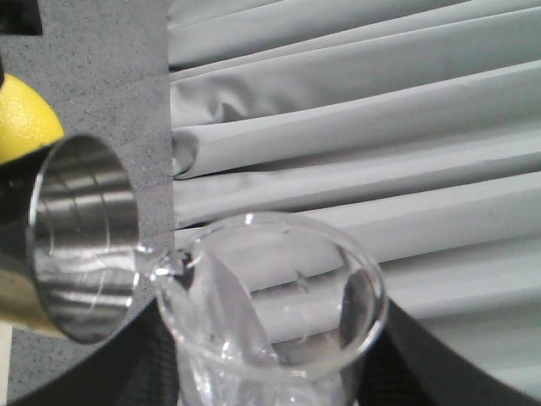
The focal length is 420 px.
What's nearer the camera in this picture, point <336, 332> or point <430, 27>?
point <336, 332>

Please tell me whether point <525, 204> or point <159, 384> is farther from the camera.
point <525, 204>

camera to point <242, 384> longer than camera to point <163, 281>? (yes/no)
no

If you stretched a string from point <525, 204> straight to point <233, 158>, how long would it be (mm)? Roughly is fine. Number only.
419

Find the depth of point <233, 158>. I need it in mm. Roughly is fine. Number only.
679

